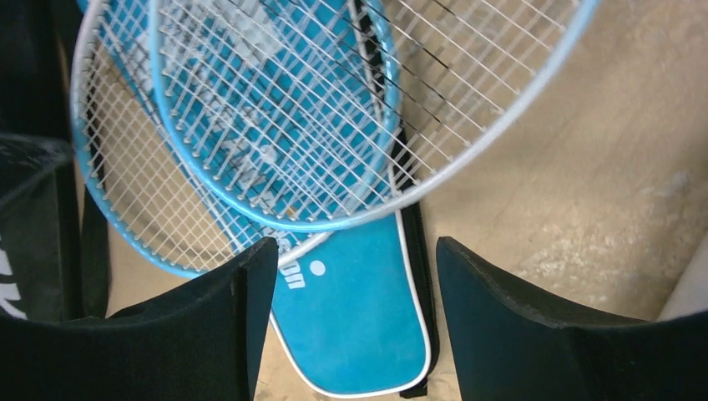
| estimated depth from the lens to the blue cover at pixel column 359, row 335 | 23.3 centimeters |
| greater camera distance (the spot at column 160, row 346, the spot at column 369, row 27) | The spot at column 369, row 27 |
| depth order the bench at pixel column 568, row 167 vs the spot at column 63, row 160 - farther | The spot at column 63, row 160 |
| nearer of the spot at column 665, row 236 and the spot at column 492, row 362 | The spot at column 492, row 362 |
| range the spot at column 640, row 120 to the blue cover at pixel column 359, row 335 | 19.3 centimeters |
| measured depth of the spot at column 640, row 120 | 17.0 centimeters |
